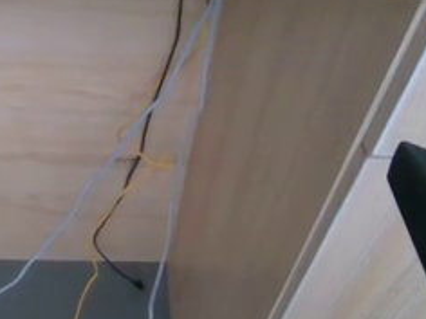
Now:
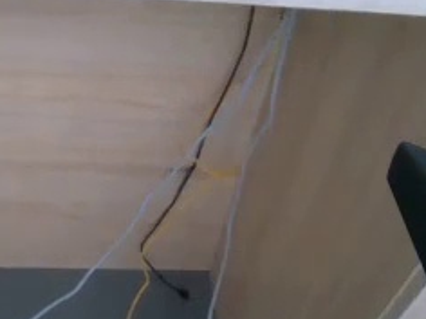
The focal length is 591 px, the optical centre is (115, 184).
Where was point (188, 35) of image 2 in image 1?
[118, 23]
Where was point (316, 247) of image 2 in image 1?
[236, 232]
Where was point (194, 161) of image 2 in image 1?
[139, 150]
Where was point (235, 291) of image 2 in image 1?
[182, 281]
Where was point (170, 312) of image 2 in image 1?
[122, 302]
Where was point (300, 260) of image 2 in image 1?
[225, 246]
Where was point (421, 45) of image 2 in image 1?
[306, 25]
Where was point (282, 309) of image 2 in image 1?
[213, 296]
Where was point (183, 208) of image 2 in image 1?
[131, 198]
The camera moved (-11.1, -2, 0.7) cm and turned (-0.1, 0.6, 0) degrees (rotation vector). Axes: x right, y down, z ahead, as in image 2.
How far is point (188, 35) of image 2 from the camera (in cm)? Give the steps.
In image 1: (118, 23)
Lens distortion: small
Without the rotation = (118, 23) rotated by (0.1, -0.6, 0) degrees = (112, 22)
Disparity in x = 112 - 188 = -76 px
Pixels from centre = 112 - 115 = -3 px
Depth = (focal length × move right - pixels from centre × move ahead) / disparity = (591 × (-11.1) - (-3) × 0.7) / (-76) = (-6560.1 - (-2.1)) / (-76) = -6558 / (-76) = 86.3 cm
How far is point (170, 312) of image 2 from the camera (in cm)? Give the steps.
In image 1: (122, 302)
Lens distortion: small
Without the rotation = (122, 302) rotated by (0.1, -0.6, 0) degrees = (116, 301)
Disparity in x = 116 - 170 = -54 px
Pixels from centre = 116 - 115 = 1 px
Depth = (focal length × move right - pixels from centre × move ahead) / disparity = (591 × (-11.1) - 1 × 0.7) / (-54) = (-6560.1 - 0.7) / (-54) = -6560.8 / (-54) = 121.5 cm
